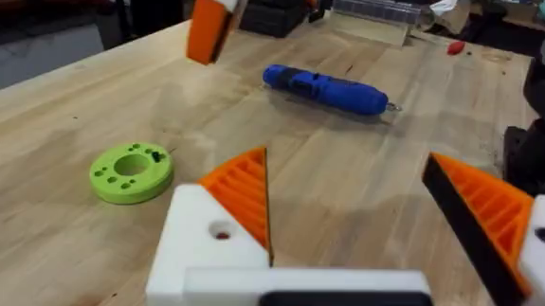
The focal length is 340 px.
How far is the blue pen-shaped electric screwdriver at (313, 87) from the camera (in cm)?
56.3
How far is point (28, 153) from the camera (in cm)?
42.5
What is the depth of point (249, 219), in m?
0.155
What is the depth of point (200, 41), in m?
0.273
